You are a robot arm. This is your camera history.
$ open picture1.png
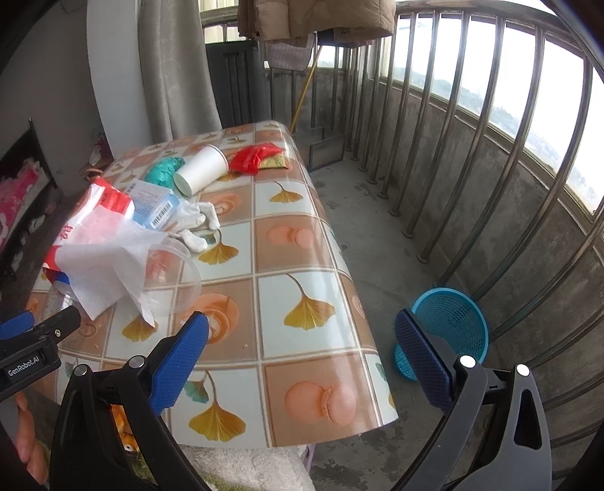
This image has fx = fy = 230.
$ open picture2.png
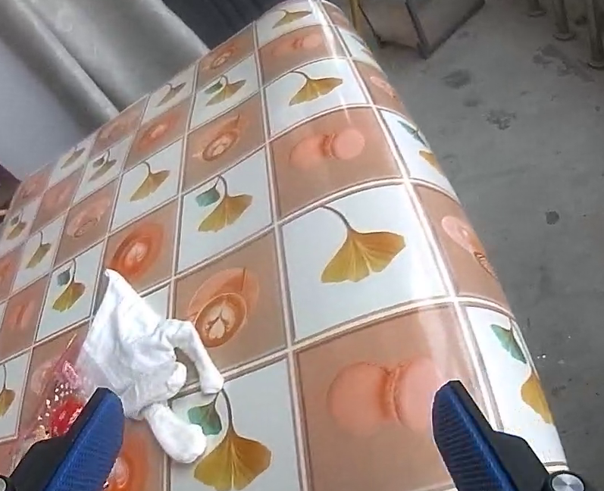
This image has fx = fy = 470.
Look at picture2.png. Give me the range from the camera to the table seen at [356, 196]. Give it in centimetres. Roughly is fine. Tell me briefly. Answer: Approximately 30 cm.
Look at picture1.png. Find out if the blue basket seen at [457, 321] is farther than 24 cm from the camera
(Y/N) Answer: Y.
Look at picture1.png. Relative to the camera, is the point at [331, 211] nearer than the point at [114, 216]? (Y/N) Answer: N.
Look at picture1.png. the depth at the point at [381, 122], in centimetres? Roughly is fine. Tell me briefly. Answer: Roughly 106 cm from the viewpoint.
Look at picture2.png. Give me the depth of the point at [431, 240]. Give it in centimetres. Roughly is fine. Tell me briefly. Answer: I'd estimate 27 cm.
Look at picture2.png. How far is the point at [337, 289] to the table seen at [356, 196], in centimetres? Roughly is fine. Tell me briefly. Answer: ~7 cm
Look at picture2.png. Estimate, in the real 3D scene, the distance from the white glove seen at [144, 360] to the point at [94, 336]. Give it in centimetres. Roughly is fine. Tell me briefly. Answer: Roughly 8 cm.
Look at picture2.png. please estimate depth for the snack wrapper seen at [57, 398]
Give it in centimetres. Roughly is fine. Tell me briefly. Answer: I'd estimate 33 cm.
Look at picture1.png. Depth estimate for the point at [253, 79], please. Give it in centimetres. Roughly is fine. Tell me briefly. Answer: The depth is 82 cm.
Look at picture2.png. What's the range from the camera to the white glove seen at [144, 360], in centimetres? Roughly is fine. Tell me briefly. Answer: That's 29 cm.
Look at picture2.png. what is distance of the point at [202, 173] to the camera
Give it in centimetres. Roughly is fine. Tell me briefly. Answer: Its depth is about 42 cm.
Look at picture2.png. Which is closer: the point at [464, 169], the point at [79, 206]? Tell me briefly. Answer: It looks like the point at [79, 206] is nearer.
